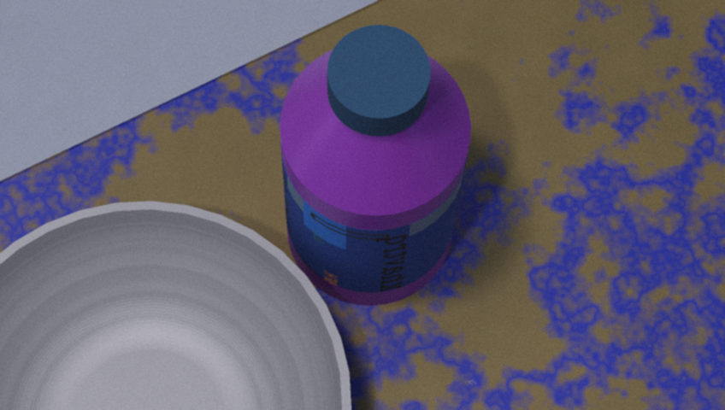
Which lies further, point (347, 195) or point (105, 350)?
point (105, 350)

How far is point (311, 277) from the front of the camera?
59.8cm

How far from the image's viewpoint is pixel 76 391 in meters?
0.584

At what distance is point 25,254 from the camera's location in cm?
56.9

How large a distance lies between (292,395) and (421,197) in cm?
9.8

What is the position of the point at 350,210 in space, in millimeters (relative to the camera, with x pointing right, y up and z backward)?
(-4, -2, -517)

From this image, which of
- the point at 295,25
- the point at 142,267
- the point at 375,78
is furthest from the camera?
the point at 295,25

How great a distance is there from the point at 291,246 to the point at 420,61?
12.7 cm

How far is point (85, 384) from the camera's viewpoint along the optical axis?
585 mm

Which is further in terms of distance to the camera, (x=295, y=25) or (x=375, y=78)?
(x=295, y=25)

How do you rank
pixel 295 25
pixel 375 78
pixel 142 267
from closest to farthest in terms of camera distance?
pixel 375 78 < pixel 142 267 < pixel 295 25

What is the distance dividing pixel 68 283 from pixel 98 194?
1.74 inches

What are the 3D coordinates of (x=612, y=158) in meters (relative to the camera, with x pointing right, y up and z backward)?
(0.092, 0.017, -0.624)

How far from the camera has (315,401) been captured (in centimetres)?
56.7

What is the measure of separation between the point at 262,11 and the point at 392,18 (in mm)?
940

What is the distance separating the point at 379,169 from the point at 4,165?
3.462 feet

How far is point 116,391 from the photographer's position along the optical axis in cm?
58.5

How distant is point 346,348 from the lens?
0.596 metres

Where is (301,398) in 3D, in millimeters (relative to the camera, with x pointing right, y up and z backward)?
(-21, -65, -572)

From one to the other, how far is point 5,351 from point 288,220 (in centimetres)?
10.6

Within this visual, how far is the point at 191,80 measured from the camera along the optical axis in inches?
60.81

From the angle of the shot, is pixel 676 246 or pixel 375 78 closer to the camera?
pixel 375 78

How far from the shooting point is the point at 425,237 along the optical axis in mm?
551
